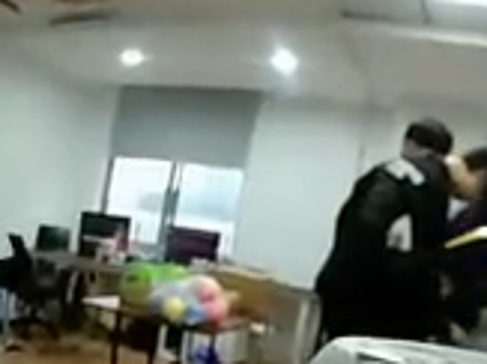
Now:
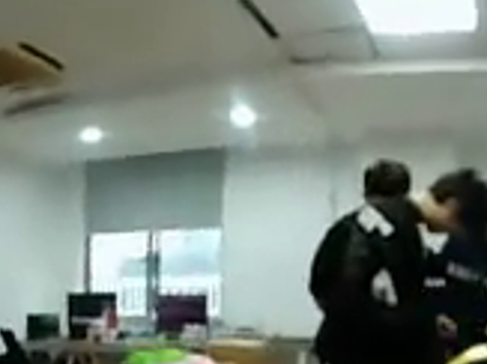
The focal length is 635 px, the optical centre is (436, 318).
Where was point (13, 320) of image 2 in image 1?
[24, 227]
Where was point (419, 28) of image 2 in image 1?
[473, 0]
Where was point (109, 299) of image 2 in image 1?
[122, 222]
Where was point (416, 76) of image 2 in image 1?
[463, 47]
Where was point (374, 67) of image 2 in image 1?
[423, 32]
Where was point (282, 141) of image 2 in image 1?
[319, 93]
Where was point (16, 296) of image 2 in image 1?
[31, 205]
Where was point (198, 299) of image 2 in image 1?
[211, 236]
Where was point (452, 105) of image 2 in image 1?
out of view
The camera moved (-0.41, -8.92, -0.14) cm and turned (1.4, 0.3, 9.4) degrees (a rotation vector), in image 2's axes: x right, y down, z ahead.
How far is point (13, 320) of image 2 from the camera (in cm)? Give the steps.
Same point in image 1: (24, 227)
Lens distortion: too large to triangulate
Estimated depth ≈ 452.4 cm
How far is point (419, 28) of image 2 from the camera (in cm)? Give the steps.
Same point in image 1: (473, 0)
Lens distortion: too large to triangulate
Estimated depth ≈ 328.4 cm
